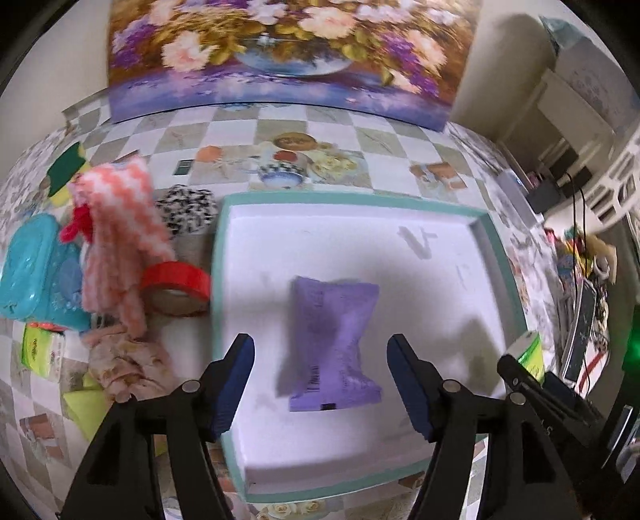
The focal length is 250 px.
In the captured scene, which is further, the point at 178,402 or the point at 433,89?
the point at 433,89

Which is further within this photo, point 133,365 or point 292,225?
point 292,225

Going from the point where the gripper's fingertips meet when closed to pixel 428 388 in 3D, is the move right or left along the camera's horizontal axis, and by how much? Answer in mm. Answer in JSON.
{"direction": "right", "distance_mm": 39}

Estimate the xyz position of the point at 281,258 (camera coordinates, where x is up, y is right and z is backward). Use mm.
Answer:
(13, -31, -201)

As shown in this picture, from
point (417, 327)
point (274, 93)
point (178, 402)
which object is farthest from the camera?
point (274, 93)

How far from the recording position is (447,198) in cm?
27.9

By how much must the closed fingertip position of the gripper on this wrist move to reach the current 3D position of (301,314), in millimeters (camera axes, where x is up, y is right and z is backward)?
(6, -12, -43)

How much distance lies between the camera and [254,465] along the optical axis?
13.5cm

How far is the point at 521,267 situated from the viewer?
0.869ft

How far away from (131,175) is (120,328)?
113 mm

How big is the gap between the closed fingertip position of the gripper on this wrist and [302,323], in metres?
0.041

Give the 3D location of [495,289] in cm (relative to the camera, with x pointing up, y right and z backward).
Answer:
(-1.7, 20.6, -23.1)

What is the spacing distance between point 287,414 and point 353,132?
0.333m

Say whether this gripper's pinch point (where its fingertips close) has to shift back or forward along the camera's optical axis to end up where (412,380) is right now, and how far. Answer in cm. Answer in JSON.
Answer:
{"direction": "back", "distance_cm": 5.0}

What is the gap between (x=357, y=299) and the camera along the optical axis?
0.174 meters

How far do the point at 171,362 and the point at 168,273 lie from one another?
0.252ft

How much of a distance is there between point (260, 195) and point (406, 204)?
0.460ft

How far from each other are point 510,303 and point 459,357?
9.8 cm

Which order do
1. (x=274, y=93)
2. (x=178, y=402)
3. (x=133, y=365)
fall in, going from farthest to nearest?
1. (x=274, y=93)
2. (x=133, y=365)
3. (x=178, y=402)

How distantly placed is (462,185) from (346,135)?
0.597ft

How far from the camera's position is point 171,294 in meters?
0.144

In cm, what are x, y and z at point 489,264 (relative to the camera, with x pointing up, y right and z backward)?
(1.2, 20.4, -24.3)

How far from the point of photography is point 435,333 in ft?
0.656

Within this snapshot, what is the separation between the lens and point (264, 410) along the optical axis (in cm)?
15.4

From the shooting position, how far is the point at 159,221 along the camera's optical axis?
144 mm

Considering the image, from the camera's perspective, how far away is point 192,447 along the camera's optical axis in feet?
0.156

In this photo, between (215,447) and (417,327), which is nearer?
(215,447)
